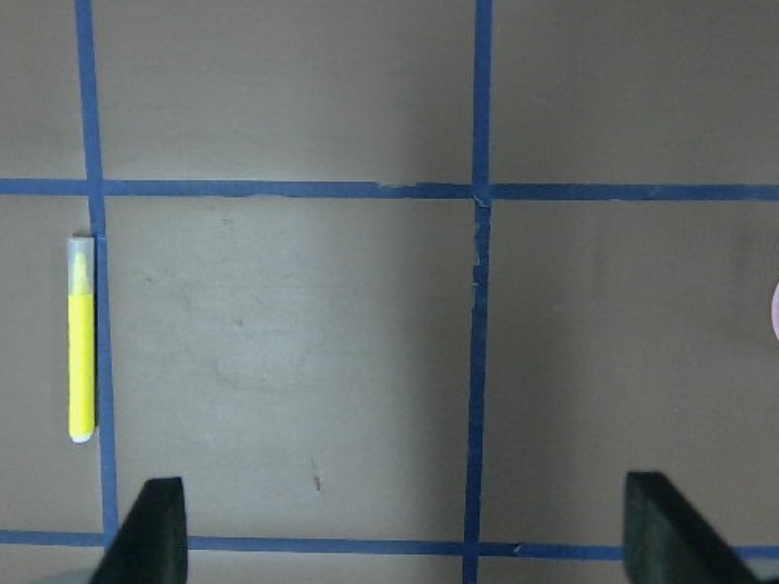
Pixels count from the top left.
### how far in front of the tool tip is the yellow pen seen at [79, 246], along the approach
Estimated 29.1 centimetres.

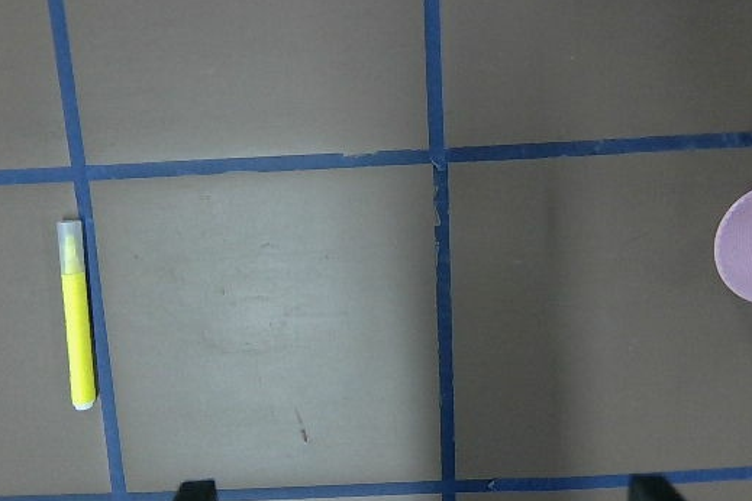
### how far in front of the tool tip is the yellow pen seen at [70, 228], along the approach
Estimated 29.7 centimetres.

